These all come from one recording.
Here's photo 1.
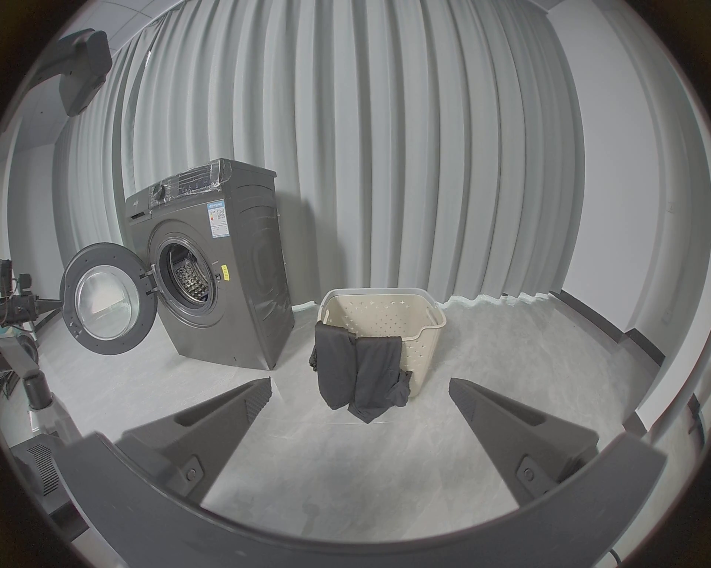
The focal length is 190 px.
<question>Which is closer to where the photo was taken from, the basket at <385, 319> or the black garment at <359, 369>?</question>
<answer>The black garment</answer>
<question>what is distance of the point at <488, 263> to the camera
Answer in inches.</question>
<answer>~46.8 in</answer>
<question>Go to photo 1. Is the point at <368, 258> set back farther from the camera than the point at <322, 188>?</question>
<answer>Yes</answer>
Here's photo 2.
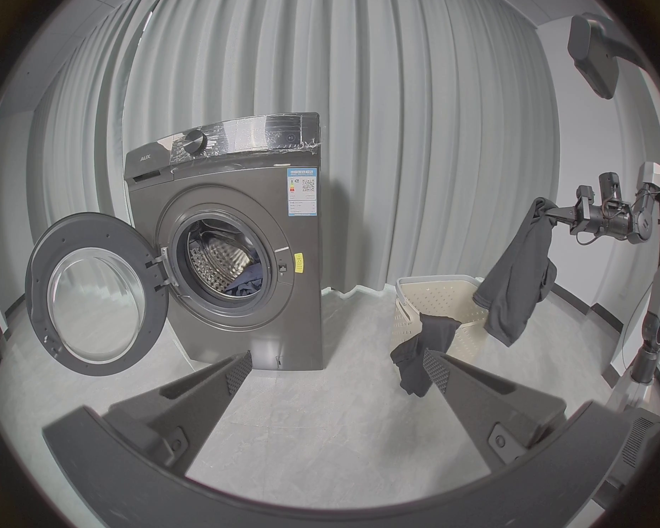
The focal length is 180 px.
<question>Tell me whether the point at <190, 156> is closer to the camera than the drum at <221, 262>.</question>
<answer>Yes</answer>
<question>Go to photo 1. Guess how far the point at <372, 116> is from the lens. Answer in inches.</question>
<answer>~32.2 in</answer>
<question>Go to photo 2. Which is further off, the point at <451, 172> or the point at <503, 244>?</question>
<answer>The point at <503, 244></answer>
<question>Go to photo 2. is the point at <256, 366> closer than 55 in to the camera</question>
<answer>Yes</answer>
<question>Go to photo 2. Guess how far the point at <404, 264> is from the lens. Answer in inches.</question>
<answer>~45.0 in</answer>
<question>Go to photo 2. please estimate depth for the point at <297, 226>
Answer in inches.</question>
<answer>~17.0 in</answer>
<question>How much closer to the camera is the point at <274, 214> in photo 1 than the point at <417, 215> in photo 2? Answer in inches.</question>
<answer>6.9 in</answer>
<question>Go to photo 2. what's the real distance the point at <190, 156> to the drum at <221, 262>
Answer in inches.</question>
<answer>~20.9 in</answer>
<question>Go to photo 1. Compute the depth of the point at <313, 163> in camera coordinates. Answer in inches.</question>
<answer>~35.2 in</answer>
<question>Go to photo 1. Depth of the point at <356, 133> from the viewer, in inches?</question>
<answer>~32.5 in</answer>
